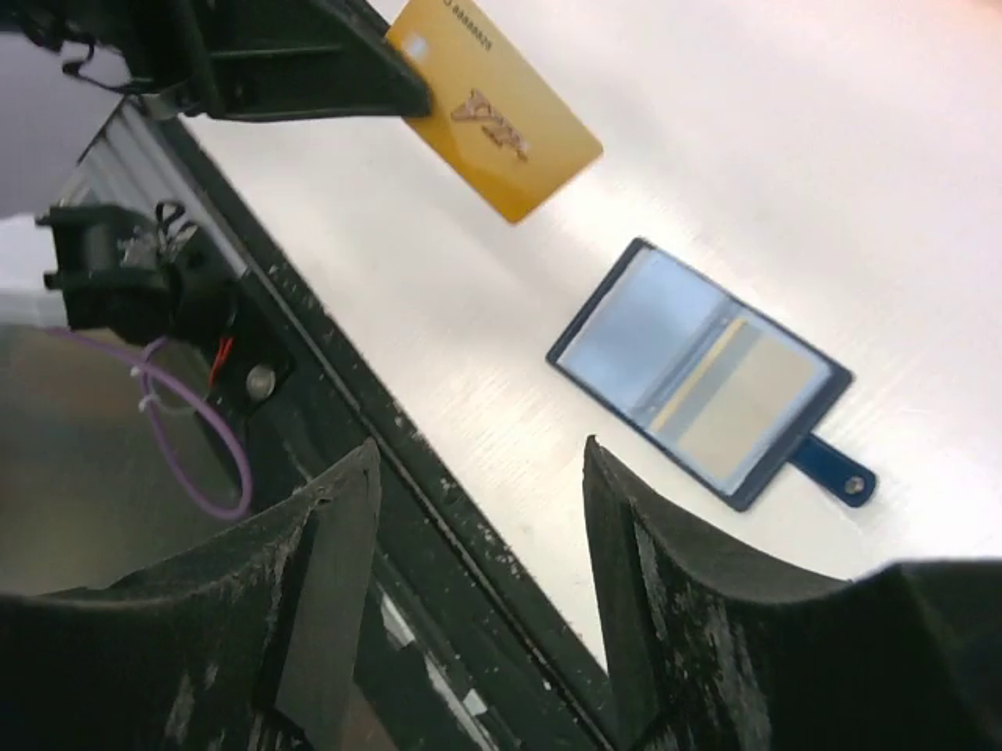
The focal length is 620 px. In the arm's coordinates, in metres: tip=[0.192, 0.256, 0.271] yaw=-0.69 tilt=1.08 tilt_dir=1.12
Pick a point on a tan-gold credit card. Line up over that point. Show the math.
Tan-gold credit card: pixel (498, 124)
Spot straight below the gripper: (658, 468)
Error right in the picture ≈ -0.021 m
Error up in the picture ≈ 0.127 m
Picture right, in the arm's axes = (cos(yaw), sin(yaw)) = (cos(-0.69), sin(-0.69)) = (0.771, -0.637)
Picture up, in the arm's axes = (-sin(yaw), cos(yaw)) = (0.637, 0.771)
Move = error right × picture right + error up × picture up = -0.021 × (0.771, -0.637) + 0.127 × (0.637, 0.771) = (0.065, 0.111) m
New position = tip + move = (0.192, 0.256) + (0.065, 0.111) = (0.257, 0.367) m
Distance to move = √(0.065² + 0.111²) = 0.129 m
Lined up to begin with (within 0.02 m)? 0.129 ≥ 0.02, so no
